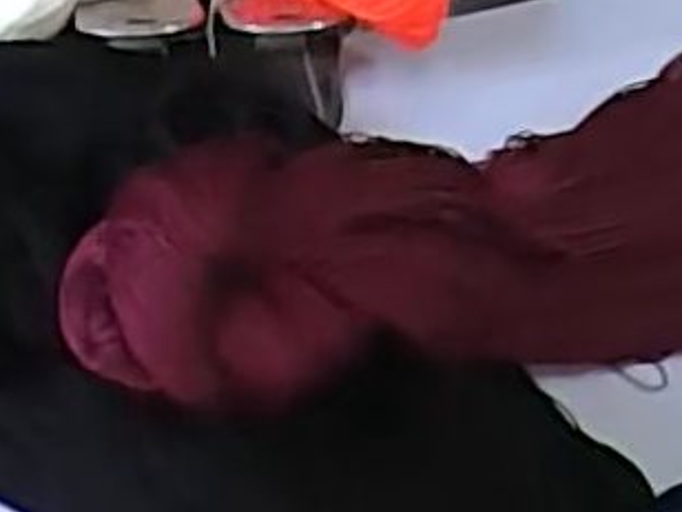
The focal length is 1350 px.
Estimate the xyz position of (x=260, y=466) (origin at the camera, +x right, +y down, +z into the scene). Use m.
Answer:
(-0.030, 0.078, 0.508)

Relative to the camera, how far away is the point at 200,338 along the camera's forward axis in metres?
0.483

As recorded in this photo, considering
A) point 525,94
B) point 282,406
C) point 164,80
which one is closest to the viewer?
point 282,406

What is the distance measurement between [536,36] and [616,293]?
16.5cm

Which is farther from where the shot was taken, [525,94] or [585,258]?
[525,94]

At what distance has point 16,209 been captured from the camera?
0.521 m

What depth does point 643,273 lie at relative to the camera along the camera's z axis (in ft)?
1.748

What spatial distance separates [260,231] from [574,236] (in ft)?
0.452

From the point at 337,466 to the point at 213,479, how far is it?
0.047 metres

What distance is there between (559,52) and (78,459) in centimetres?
29.5

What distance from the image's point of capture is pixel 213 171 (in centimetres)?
49.1

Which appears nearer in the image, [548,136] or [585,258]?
[585,258]

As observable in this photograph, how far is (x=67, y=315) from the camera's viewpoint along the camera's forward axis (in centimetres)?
50.5

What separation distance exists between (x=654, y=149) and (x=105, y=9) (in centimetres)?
24.8

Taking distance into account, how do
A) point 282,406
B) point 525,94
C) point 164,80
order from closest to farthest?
point 282,406
point 164,80
point 525,94

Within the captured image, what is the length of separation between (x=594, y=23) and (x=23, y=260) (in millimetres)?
300

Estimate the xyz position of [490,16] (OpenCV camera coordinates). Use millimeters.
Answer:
(72, -115, 650)

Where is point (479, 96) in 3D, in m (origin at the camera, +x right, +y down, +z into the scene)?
(0.063, -0.072, 0.613)

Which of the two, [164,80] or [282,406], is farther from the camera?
[164,80]

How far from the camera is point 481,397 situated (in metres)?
0.513

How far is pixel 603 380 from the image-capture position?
1.831ft

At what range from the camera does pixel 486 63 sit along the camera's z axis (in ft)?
2.066

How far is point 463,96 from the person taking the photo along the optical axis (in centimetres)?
61.0
